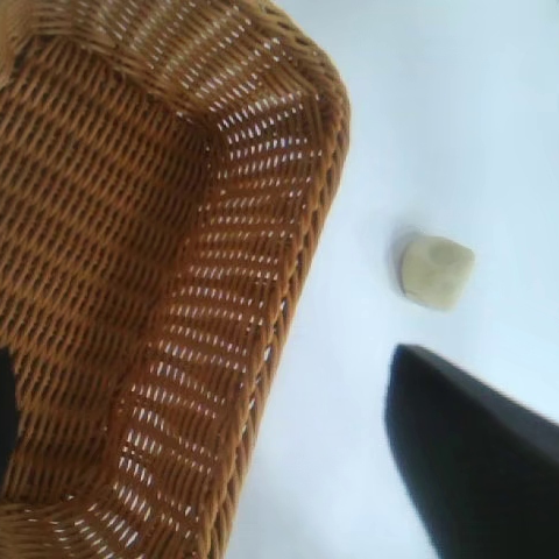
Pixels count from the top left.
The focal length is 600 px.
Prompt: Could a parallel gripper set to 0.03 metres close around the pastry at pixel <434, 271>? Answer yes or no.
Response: No.

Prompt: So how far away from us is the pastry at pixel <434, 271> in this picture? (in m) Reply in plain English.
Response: The pastry at pixel <434, 271> has a depth from the camera of 0.482 metres.

